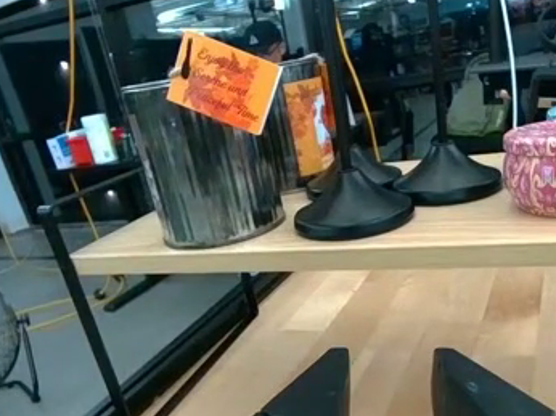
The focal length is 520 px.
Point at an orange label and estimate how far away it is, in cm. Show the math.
Location: (224, 87)
Edge pixels: (176, 64), (270, 101)
Apparent span = √((270 − 176)² + (101 − 64)²) = 101 px
True span ≈ 4.9 cm
Distance from the camera = focal length × true span / apparent span = 520 × 4.9 / 101 = 25.2 cm
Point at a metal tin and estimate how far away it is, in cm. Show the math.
Location: (212, 172)
Edge pixels: (144, 174), (263, 141)
Apparent span = √((263 − 144)² + (174 − 141)²) = 123 px
True span ≈ 7.0 cm
Distance from the camera = focal length × true span / apparent span = 520 × 7.0 / 123 = 29.6 cm
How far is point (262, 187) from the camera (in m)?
0.31
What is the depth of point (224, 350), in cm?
50.0
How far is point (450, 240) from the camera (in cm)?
25.6
